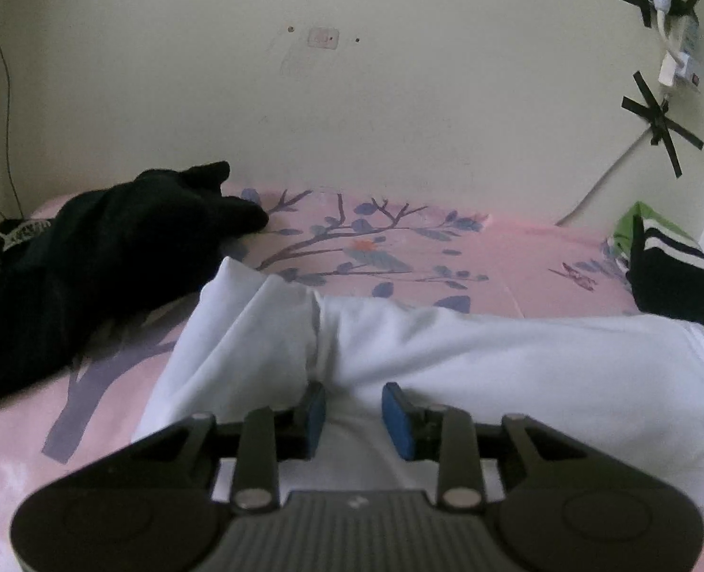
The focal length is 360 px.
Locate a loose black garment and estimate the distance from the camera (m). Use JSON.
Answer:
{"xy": [102, 264], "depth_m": 0.180}

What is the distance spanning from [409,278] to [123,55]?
498mm

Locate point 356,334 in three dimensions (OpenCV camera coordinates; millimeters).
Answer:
(2, 23, 170)

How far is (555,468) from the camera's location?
0.201ft

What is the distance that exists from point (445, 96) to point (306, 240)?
0.27 meters

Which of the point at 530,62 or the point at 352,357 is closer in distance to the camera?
the point at 352,357

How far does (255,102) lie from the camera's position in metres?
0.41

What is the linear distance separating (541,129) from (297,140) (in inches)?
13.48

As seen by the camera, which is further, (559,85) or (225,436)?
(559,85)

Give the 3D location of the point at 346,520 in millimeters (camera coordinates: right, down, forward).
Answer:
(-1, 40, 52)

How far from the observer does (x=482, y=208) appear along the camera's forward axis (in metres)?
0.49

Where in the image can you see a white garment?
(491,364)

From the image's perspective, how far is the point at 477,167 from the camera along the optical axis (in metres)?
0.46

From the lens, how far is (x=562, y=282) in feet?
1.17

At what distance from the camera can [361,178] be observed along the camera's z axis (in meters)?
0.47

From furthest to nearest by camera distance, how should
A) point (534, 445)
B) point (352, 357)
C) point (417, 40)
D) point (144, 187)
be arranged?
point (417, 40)
point (144, 187)
point (352, 357)
point (534, 445)

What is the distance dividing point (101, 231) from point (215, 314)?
114 mm

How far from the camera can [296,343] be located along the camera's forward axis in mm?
160

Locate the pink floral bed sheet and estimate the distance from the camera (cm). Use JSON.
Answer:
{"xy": [396, 250], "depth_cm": 36.5}

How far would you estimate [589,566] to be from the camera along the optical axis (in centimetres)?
3.2
